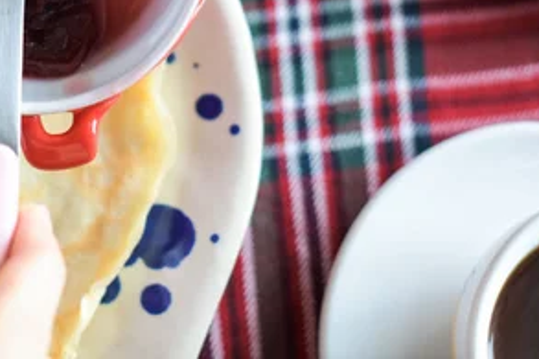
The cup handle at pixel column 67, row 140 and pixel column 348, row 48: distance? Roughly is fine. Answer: 12 centimetres
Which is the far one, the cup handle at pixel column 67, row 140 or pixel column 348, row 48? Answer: pixel column 348, row 48
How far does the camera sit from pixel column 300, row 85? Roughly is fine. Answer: 44 centimetres
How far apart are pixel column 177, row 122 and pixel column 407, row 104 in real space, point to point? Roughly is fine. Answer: 7 centimetres
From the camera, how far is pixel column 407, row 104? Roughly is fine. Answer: 44 centimetres
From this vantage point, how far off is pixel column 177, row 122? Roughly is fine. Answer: 41 centimetres
